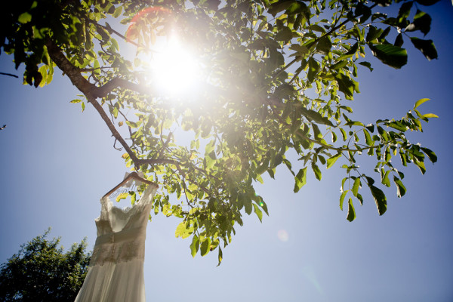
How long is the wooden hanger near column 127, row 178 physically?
Approximately 0.41 meters
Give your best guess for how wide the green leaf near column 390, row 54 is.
Approximately 0.06 meters
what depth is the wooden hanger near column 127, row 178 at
Approximately 1.77 meters
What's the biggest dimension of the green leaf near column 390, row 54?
Approximately 0.13 meters
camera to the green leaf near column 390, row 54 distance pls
Approximately 0.72 meters
